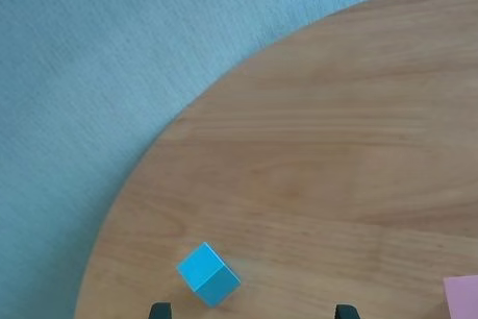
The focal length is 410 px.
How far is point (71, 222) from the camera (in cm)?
48.1
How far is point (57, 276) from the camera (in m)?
0.507
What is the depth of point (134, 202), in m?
0.425
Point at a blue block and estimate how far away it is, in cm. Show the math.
Location: (207, 275)
Edge pixels: (189, 254), (226, 297)
Size in pixels = √((226 - 189)² + (297 - 254)²) = 57 px
Physical size ≈ 4.3 cm
Distance = focal length × physical size / size in pixels = 410 × 4.3 / 57 = 30.9 cm
